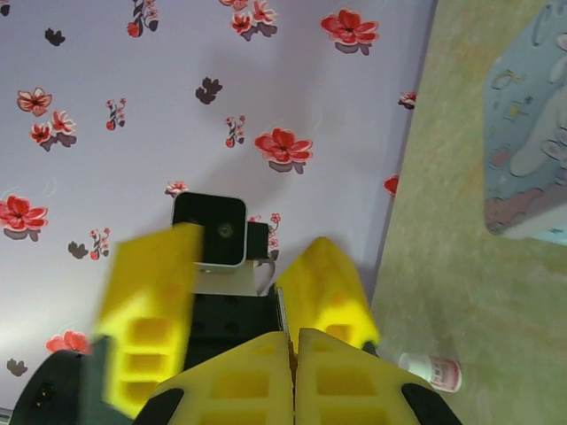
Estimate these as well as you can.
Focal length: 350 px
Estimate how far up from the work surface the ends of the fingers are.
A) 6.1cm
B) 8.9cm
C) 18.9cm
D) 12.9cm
C
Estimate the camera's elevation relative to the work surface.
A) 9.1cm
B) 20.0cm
B
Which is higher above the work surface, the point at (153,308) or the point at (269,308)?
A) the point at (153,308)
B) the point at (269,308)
A
